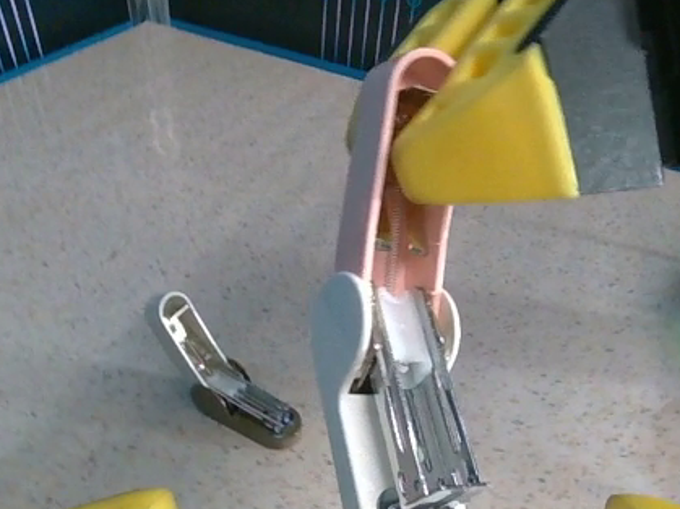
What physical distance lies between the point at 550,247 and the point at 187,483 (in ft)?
1.136

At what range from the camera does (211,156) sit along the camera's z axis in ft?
1.980

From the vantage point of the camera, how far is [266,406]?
35.9cm

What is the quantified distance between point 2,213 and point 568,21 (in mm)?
495

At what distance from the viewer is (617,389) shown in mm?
405

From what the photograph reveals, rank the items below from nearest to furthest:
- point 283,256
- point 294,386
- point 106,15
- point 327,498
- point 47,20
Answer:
point 327,498
point 294,386
point 283,256
point 47,20
point 106,15

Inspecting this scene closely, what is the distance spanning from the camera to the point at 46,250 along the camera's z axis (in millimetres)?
483

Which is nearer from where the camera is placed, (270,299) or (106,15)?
(270,299)

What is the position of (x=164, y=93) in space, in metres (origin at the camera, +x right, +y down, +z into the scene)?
(-0.186, -0.171, 0.699)

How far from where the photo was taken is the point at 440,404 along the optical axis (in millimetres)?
134

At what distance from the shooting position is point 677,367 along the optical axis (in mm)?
424

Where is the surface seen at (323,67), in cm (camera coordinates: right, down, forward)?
(-1.9, -23.1, 80.2)

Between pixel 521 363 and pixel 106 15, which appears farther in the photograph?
pixel 106 15

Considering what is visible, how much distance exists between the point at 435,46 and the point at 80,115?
1.860 ft

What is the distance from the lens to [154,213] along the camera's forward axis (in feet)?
1.734

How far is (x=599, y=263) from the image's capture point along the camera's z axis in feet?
1.683

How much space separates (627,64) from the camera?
14.1cm

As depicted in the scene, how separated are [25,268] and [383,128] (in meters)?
0.400

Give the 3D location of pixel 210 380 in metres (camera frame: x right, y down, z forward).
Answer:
(-0.073, 0.072, 0.360)

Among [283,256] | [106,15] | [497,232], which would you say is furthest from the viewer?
[106,15]

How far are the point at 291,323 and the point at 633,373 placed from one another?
0.239 metres

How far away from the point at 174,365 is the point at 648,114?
12.88 inches

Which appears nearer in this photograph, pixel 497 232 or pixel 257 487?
pixel 257 487
